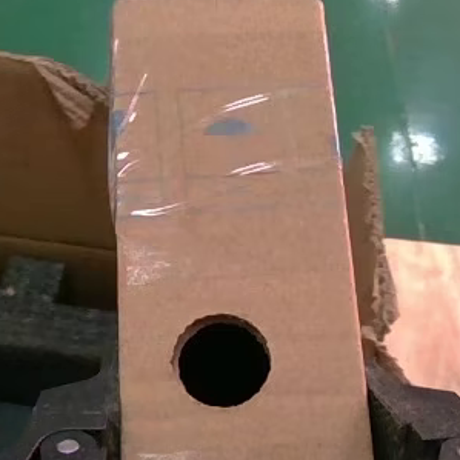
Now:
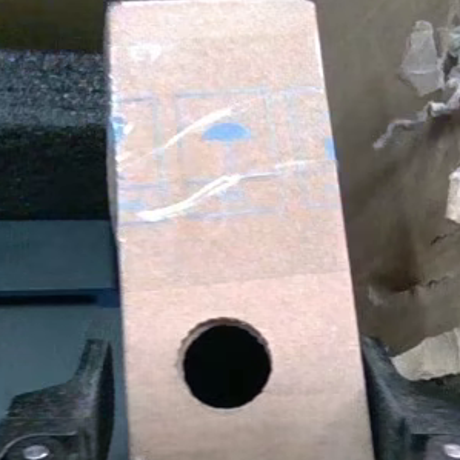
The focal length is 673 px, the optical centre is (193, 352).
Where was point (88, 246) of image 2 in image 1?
hidden
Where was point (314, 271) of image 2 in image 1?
moved
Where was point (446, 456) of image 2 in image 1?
on the gripper
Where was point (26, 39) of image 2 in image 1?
hidden
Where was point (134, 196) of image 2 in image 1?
moved
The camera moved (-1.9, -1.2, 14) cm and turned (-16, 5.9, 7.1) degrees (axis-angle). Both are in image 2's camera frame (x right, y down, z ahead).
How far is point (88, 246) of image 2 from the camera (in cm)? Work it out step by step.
Same point in image 1: hidden, so can't triangulate
Depth ≈ 34.2 cm
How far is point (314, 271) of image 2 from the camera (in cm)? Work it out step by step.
Same point in image 1: it moved, so can't triangulate
Depth ≈ 13.8 cm
